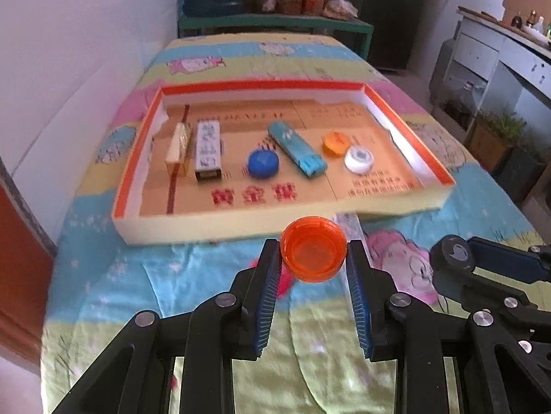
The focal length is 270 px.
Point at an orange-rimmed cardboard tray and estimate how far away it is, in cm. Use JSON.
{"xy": [159, 205], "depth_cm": 21.1}
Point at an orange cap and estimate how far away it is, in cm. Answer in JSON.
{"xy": [314, 245], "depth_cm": 12.7}
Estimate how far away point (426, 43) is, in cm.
211.6
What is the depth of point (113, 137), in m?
0.268
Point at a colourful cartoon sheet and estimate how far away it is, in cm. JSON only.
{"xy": [312, 392], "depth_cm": 12.7}
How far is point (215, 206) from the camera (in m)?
0.223
